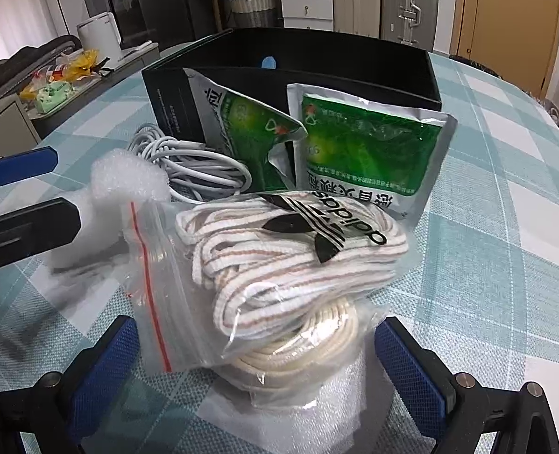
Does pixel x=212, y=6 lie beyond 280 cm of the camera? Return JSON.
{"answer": false}
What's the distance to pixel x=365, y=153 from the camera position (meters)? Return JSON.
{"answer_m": 0.129}
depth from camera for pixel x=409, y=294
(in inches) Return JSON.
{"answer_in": 5.1}
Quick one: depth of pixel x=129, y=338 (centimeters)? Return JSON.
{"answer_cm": 9.2}
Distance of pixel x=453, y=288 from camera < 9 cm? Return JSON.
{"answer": false}
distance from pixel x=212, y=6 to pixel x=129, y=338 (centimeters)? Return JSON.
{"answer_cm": 247.7}
